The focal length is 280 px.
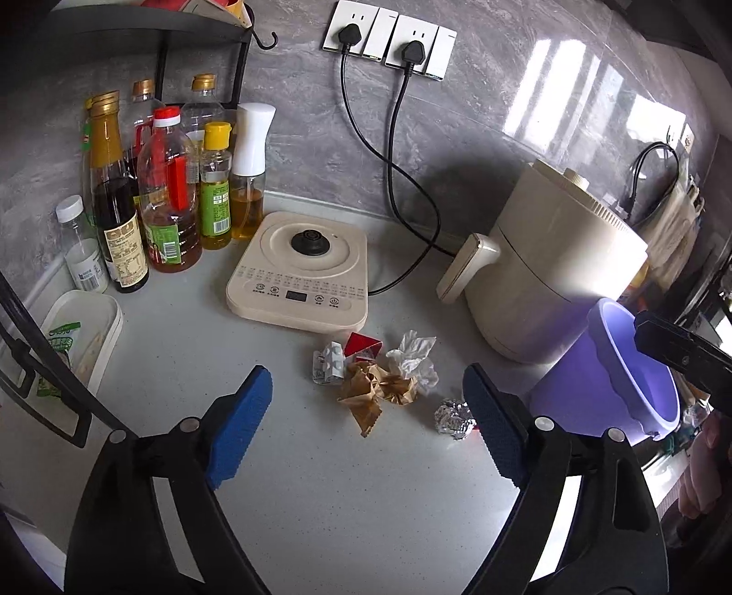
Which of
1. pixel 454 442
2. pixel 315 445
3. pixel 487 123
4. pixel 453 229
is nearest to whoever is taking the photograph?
pixel 315 445

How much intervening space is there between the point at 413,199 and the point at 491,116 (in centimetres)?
19.9

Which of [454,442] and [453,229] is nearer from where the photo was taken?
[454,442]

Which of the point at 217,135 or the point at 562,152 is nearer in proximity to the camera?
the point at 217,135

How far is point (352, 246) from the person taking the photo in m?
0.422

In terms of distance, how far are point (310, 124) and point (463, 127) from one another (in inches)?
9.27

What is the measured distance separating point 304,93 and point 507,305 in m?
0.416

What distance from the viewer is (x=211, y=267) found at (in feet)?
1.156

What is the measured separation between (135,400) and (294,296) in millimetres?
218

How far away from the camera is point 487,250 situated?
0.331 m

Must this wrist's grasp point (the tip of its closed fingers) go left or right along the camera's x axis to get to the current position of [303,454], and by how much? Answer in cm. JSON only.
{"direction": "left", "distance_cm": 5.6}

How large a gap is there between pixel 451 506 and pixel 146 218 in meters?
0.469

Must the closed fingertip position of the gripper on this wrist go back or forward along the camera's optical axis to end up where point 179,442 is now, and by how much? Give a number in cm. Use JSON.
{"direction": "back", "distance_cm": 7.2}

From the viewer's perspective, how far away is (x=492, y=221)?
477 mm

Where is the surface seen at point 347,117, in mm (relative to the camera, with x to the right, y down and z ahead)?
(-27, -262, 360)

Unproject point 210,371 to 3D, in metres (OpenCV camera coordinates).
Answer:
(-0.159, 0.080, 0.249)

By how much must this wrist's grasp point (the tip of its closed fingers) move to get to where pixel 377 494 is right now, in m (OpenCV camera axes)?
(0.011, 0.147, 0.076)

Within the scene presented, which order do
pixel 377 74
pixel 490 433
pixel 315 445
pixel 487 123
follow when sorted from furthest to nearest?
pixel 487 123 → pixel 377 74 → pixel 315 445 → pixel 490 433

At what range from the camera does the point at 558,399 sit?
0.831 ft

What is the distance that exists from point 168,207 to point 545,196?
0.459m

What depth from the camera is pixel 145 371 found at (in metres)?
0.219

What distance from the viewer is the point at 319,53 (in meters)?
0.288

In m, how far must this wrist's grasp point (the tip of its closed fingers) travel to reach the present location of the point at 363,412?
0.137

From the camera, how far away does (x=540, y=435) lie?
0.061 metres

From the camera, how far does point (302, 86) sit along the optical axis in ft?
1.060

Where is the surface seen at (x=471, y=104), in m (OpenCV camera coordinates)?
(0.161, -0.288, 0.336)

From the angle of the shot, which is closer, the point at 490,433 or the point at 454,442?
the point at 490,433
